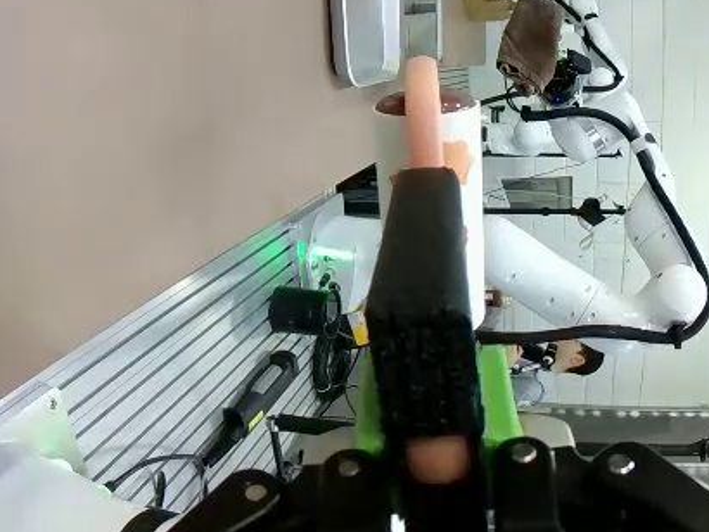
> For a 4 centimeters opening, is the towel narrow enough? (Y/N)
N
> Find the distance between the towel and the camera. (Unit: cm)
97.0 centimeters
